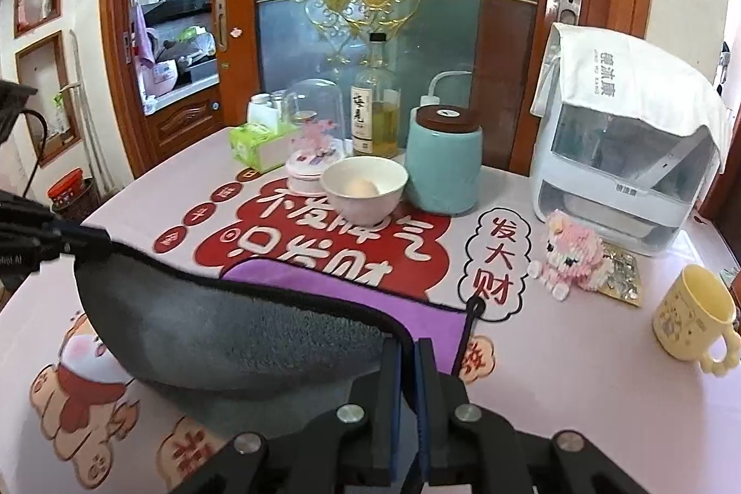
Which side of the pink plush toy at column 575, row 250 do I nudge, left or right, so it ends up farther from the middle of the image?
Options: right | left
-> left
Suppose a toy car drives from the yellow mug straight to the photo's right side. Does it have to cross the middle of the photo?
Options: yes | no
-> no
Suppose a haze effect is added that grows stronger toward the bottom of the picture; which of the yellow mug or the pink plush toy looks hazier?
Options: the pink plush toy | the yellow mug
-> the yellow mug
